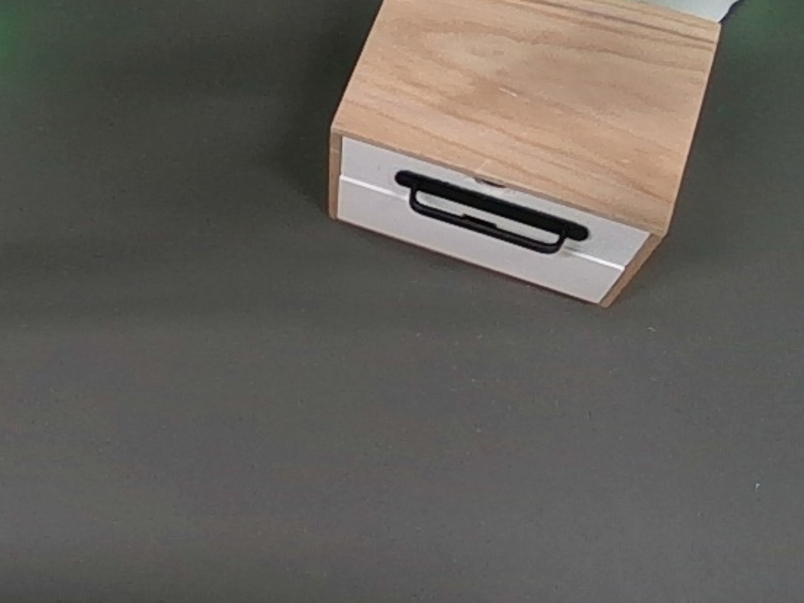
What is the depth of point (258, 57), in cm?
122.9
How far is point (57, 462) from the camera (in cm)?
106.7
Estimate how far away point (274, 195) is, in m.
1.170
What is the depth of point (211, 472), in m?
1.054
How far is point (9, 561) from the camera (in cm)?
103.0
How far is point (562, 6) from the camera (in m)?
0.995
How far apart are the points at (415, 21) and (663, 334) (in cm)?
45.2
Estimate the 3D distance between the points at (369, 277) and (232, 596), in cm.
39.7
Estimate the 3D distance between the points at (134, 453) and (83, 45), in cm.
55.6
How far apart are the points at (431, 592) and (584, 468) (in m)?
0.216
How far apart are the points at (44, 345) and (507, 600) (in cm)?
58.9
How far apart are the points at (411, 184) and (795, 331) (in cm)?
48.5
